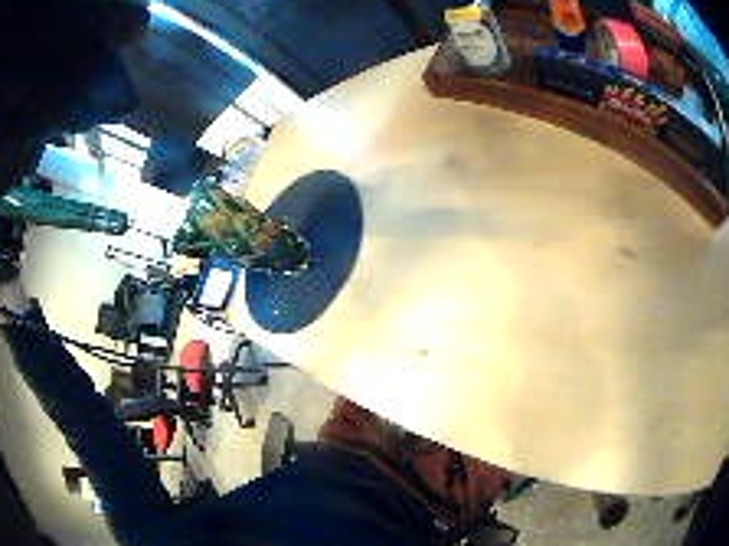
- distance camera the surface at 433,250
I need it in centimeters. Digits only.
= 34.0
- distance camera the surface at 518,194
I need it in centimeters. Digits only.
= 28.7
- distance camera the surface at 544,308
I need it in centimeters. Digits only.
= 24.2
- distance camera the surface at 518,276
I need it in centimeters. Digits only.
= 26.8
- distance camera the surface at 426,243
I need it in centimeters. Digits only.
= 34.8
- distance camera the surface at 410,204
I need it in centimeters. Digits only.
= 38.0
